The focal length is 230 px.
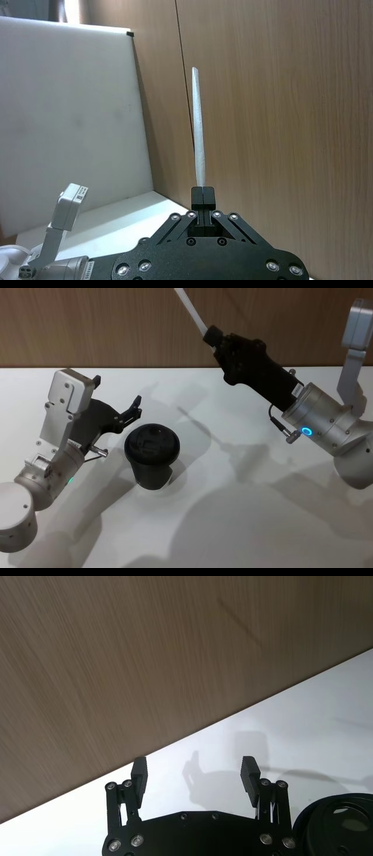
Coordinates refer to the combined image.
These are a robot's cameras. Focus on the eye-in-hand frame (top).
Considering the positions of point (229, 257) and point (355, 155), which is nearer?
point (229, 257)

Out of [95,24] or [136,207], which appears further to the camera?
[95,24]

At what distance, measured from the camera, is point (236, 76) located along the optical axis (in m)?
0.492

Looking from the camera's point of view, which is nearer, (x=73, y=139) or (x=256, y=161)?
(x=256, y=161)

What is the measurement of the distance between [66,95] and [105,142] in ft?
0.708

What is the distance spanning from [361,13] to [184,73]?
432 millimetres

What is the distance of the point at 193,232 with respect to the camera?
0.475 ft

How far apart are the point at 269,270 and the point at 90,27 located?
3.094ft

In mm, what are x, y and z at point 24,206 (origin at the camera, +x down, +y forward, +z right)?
(217, 743, -536)

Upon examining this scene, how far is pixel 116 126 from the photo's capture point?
899 millimetres

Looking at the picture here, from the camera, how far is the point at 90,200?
860mm

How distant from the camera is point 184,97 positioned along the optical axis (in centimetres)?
67.7

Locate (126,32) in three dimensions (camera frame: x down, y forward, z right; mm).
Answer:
(-424, 893, -241)

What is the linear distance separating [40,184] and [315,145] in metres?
0.820

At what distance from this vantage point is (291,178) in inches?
16.69

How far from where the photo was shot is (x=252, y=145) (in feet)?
1.605

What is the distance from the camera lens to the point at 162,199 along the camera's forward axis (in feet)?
2.872

